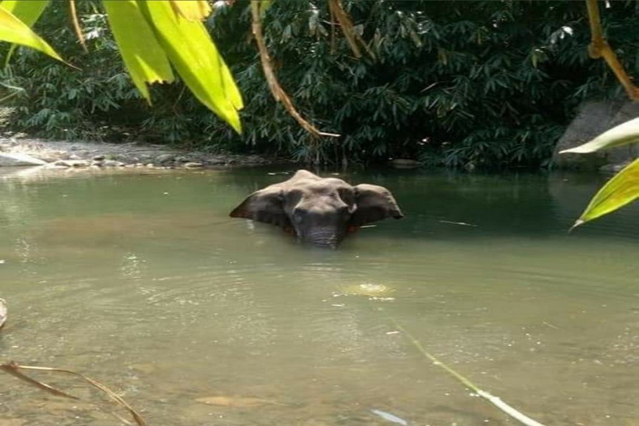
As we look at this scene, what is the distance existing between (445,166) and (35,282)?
8641 millimetres

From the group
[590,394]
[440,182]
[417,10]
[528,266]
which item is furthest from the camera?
[417,10]

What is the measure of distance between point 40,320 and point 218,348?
1003mm

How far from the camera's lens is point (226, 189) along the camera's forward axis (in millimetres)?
10086

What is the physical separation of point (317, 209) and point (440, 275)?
5.33 ft

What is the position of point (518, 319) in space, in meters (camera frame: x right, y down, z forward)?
(0.94, 0.50, 4.43)

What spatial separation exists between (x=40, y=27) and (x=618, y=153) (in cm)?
988

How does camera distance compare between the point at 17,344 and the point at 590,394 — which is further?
the point at 17,344

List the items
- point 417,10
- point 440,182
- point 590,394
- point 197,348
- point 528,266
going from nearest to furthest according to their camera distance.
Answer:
point 590,394 < point 197,348 < point 528,266 < point 440,182 < point 417,10

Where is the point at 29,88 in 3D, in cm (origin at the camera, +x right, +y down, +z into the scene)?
(-494, -211, 1595)

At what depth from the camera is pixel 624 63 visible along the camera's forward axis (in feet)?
39.1

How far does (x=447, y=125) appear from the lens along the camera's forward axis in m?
13.4

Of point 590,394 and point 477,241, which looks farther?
point 477,241

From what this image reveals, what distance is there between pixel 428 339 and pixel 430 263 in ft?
5.86

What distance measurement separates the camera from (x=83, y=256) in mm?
6070

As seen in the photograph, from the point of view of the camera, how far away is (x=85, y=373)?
12.0ft

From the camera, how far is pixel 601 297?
489 centimetres

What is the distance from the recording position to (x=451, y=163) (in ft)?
42.9

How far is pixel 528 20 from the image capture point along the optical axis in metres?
13.2

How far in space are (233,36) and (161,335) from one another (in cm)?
1118

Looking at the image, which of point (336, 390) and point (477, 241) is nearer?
point (336, 390)

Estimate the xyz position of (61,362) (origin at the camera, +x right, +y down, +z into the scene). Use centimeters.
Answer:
(-101, 59, 368)

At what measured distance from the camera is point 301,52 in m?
13.6
